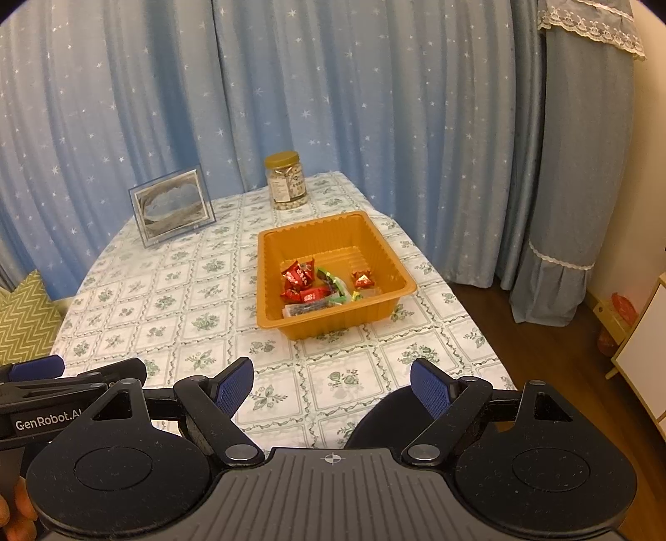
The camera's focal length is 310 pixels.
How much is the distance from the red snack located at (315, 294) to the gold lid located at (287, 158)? 17.3 in
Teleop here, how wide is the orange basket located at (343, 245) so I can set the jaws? 8.4 in
